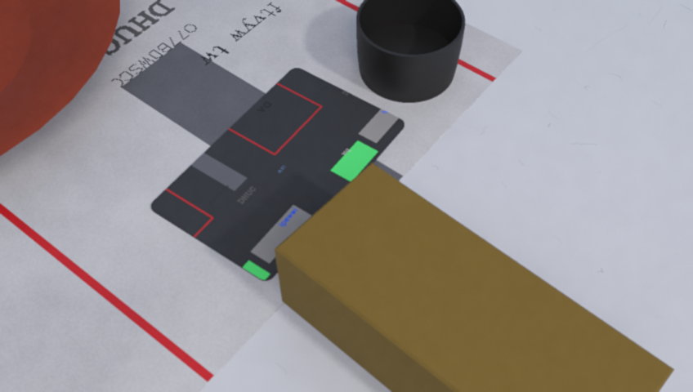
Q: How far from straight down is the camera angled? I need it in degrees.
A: 37 degrees
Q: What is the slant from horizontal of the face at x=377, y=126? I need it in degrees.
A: 0 degrees
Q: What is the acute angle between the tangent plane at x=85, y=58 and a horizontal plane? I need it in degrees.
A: 20 degrees
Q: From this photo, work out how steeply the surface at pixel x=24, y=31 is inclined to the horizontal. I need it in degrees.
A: 0 degrees
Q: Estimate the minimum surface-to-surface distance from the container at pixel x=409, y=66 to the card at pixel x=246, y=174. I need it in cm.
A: 0.6 centimetres
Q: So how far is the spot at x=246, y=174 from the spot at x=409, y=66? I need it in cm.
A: 7.2 centimetres
